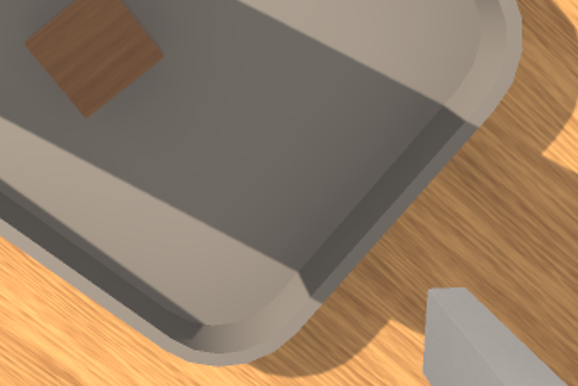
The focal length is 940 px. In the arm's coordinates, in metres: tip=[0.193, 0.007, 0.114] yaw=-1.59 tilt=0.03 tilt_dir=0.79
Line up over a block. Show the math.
Block: at (94, 46)
Going straight down, the gripper lands at: (153, 102)
Error right in the picture ≈ -0.020 m
Error up in the picture ≈ 0.025 m
Picture right, in the arm's axes = (cos(yaw), sin(yaw)) = (cos(-1.59), sin(-1.59)) = (-0.019, -1.000)
Picture up, in the arm's axes = (-sin(yaw), cos(yaw)) = (1.000, -0.019)
Move = error right × picture right + error up × picture up = -0.020 × (-0.019, -1.000) + 0.025 × (1.000, -0.019) = (0.025, 0.020) m
New position = tip + move = (0.193, 0.007) + (0.025, 0.020) = (0.218, 0.027) m
Length of the move = √(0.025² + 0.020²) = 0.032 m
Lined up already (within 0.02 m)? 0.032 ≥ 0.02, so no
